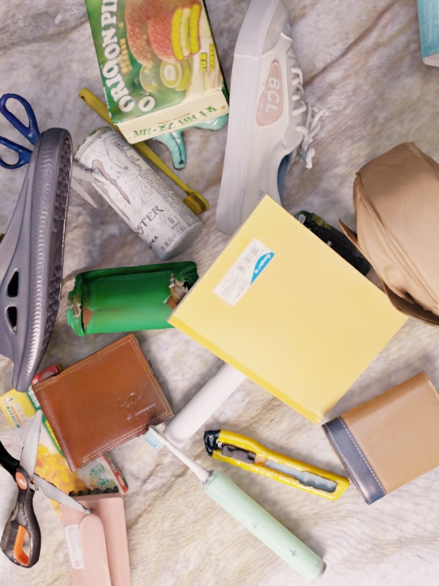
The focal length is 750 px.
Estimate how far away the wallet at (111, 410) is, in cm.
77.3
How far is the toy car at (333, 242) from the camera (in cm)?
73.8
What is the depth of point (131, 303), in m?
0.70
